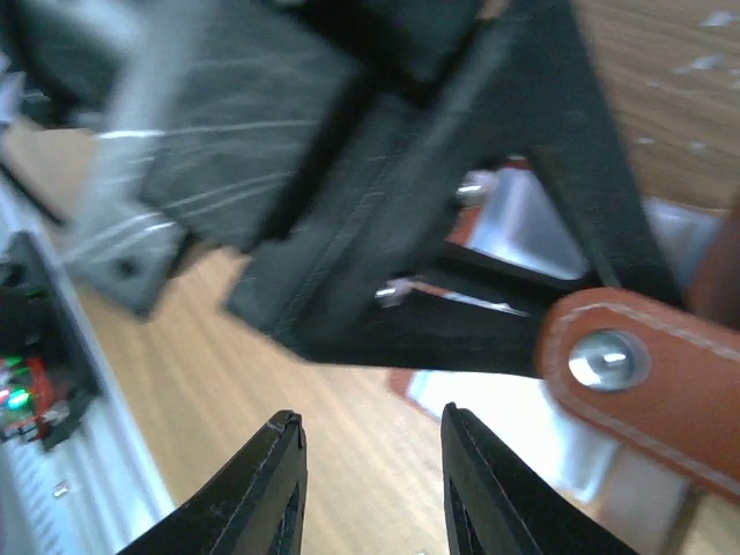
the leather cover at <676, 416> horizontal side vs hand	right
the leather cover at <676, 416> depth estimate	62 mm
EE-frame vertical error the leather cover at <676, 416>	27 mm up
